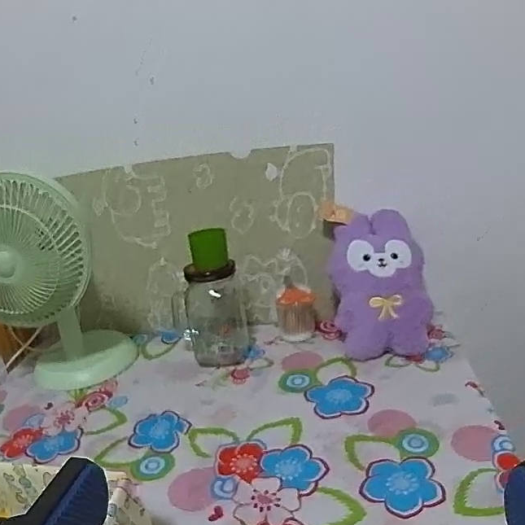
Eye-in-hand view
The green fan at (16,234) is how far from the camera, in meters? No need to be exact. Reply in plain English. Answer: Seen from the camera, the green fan at (16,234) lies at a depth of 0.53 meters.
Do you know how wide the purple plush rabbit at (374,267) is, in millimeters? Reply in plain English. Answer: From the image, the width of the purple plush rabbit at (374,267) is estimated at 120 millimeters.
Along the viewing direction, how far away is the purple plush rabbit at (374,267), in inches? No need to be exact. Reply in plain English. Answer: The purple plush rabbit at (374,267) lies at roughly 27 inches from the camera.
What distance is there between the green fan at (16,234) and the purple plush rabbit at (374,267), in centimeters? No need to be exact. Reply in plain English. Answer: The segment joining the green fan at (16,234) and the purple plush rabbit at (374,267) has a length of 47 centimeters.
